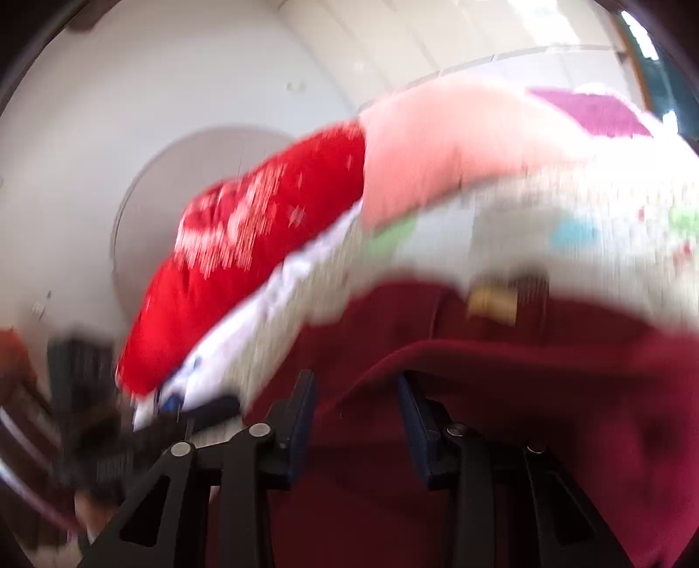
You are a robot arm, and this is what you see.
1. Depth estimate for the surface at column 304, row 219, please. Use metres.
around 0.509 metres
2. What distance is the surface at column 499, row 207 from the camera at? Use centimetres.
around 28.5 centimetres
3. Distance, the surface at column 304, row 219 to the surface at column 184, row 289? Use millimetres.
around 271 millimetres
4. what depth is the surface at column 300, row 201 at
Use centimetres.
around 49.9 centimetres
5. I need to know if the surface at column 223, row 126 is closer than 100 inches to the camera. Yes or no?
yes
